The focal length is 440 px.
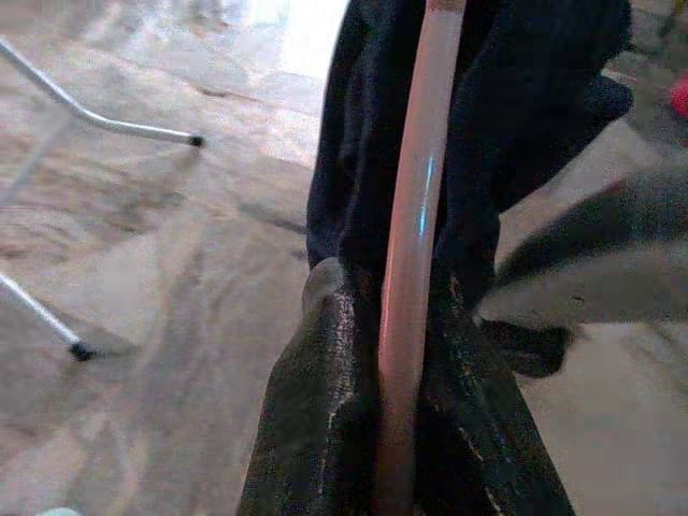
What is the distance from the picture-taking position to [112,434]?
0.68 metres

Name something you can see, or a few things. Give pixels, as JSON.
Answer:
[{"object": "pale pink hanger", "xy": [412, 246]}]

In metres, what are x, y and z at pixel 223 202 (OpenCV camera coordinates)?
(-0.254, -0.112, 0.894)

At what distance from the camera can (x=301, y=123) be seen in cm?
99.9

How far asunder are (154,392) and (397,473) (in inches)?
29.73

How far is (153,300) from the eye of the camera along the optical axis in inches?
31.25

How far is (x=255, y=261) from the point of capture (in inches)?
32.79

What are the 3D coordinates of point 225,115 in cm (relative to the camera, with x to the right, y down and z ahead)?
(-28.2, -32.8, 100.7)

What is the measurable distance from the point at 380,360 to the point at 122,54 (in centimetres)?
131.1

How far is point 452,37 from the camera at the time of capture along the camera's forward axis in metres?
0.07

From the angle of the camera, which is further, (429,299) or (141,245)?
(141,245)

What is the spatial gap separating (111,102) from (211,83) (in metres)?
0.23

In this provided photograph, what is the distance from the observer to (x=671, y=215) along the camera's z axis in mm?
227

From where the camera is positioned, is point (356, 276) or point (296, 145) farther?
point (296, 145)

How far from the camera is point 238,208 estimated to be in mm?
888

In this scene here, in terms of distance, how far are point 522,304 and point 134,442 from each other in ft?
2.05

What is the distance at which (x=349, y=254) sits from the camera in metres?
0.10

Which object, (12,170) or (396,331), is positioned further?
(12,170)
